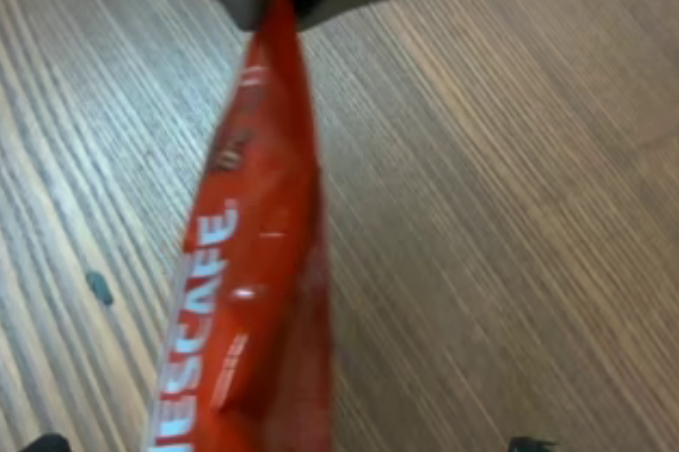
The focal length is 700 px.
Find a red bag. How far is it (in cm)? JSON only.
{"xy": [238, 450], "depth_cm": 9.2}
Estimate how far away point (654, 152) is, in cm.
27.1
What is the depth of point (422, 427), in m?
0.228
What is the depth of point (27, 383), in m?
0.222
